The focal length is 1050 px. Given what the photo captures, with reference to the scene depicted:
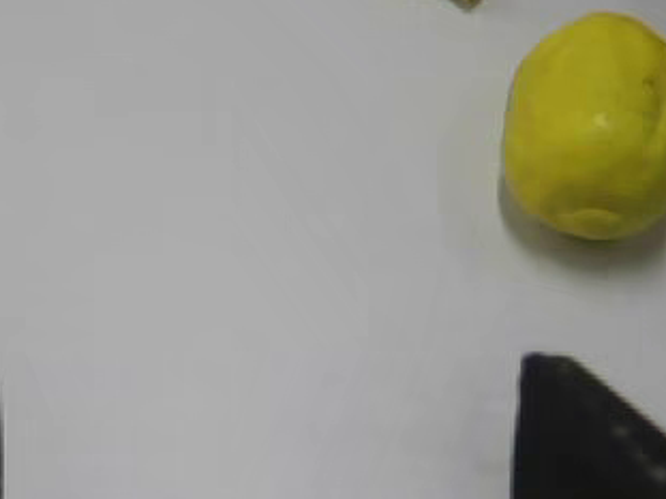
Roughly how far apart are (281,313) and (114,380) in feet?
0.198

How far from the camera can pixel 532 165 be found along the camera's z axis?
1.131ft

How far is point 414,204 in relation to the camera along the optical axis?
38.4cm

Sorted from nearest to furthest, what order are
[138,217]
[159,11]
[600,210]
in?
[600,210] → [138,217] → [159,11]

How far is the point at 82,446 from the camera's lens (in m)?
0.343

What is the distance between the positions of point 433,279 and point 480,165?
0.168ft

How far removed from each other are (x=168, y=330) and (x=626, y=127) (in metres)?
0.163

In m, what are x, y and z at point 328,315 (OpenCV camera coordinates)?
(-0.002, 0.022, 0.362)

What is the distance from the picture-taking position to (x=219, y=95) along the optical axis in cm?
41.6

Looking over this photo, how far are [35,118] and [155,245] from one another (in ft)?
0.268

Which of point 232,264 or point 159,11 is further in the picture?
point 159,11

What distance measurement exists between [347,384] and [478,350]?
0.144ft

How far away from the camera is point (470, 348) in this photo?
0.354 metres

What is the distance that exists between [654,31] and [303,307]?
0.530 feet

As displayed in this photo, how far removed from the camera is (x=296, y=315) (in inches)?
14.29

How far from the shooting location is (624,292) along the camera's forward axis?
14.23 inches

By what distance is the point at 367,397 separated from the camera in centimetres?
34.7

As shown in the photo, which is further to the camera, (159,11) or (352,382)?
(159,11)

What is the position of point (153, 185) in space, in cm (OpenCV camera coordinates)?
(-6.8, -2.4, 39.4)

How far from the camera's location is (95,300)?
1.212ft

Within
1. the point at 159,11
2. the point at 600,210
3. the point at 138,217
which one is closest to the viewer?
the point at 600,210

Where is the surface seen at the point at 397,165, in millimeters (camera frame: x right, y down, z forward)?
(24, -31, 394)

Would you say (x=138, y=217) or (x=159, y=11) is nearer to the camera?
(x=138, y=217)
